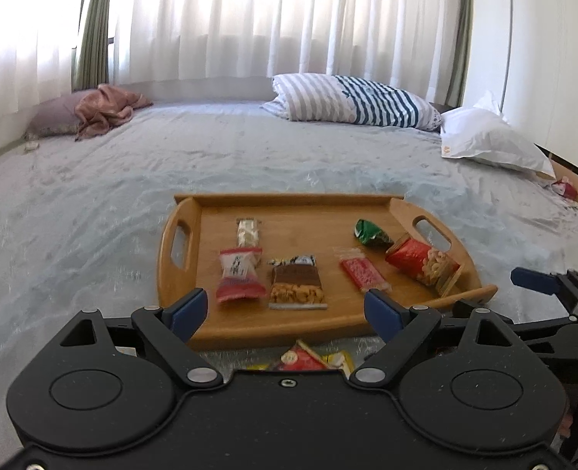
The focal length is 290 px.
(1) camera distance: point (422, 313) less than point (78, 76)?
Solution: yes
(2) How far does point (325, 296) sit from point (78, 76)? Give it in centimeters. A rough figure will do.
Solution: Straight line: 164 centimeters.
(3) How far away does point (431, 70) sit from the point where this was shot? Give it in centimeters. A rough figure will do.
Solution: The camera is 153 centimeters from point (431, 70).
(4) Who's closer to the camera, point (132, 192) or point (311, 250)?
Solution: Point (311, 250), by the look of it.
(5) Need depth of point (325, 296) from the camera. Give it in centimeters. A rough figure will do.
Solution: 28 centimeters or so.
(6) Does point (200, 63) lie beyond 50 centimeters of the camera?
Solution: yes
